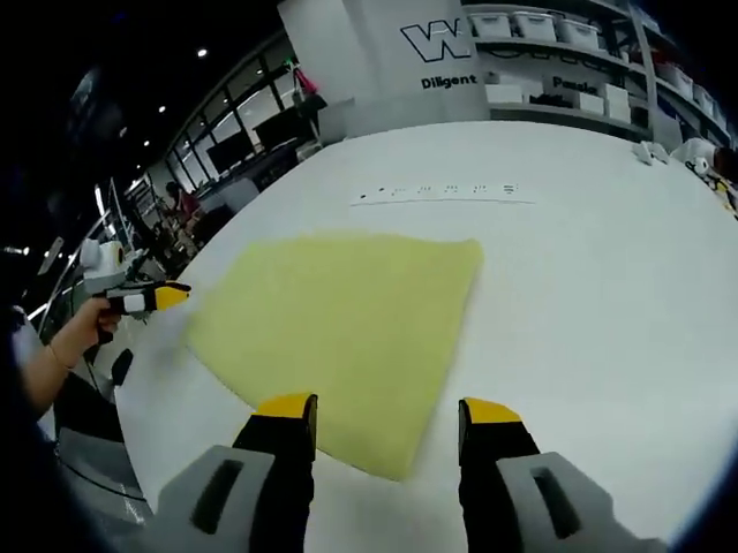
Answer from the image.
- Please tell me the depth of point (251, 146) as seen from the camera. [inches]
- ~90.8 in
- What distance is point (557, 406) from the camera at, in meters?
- ~0.111 m
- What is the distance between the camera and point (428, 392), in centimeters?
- ~14.7 cm
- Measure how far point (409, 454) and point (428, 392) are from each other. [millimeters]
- ~43 mm
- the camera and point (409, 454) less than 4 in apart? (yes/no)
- no
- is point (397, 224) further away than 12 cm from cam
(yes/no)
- yes
